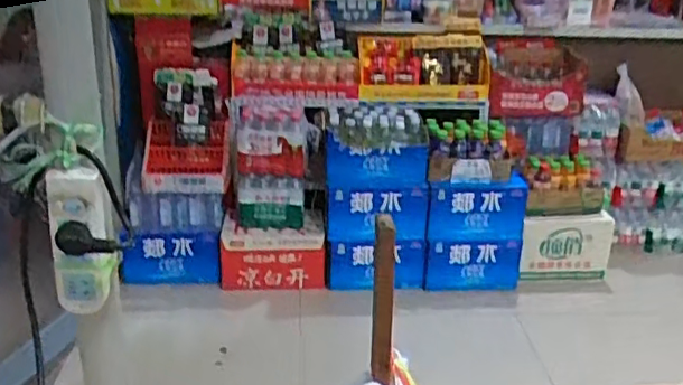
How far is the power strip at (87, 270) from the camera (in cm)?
74.5
